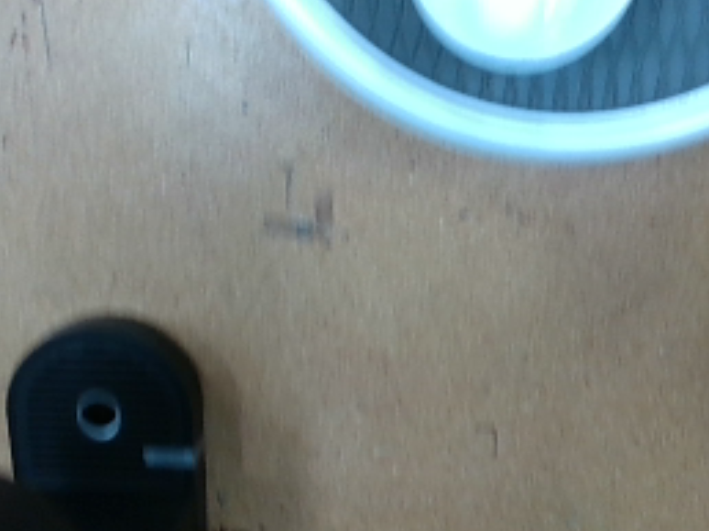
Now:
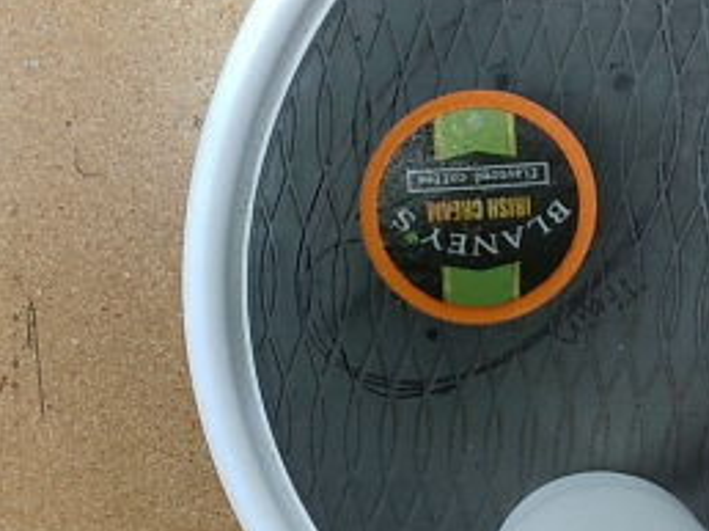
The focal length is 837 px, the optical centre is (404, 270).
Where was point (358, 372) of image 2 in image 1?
out of view
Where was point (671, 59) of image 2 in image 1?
out of view
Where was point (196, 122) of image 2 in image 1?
out of view
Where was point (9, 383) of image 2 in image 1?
[19, 35]
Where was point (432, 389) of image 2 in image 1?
out of view
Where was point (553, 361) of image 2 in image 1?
out of view
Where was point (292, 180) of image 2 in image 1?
out of view
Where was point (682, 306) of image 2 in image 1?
out of view
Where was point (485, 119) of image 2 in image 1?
out of view
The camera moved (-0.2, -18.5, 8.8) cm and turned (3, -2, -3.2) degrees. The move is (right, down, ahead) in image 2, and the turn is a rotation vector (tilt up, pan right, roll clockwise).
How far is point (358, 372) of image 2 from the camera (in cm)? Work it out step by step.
In image 1: out of view, so can't triangulate
Depth by eye: about 23.7 cm
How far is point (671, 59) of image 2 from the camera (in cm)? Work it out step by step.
In image 1: out of view, so can't triangulate
Depth by eye: about 21.4 cm
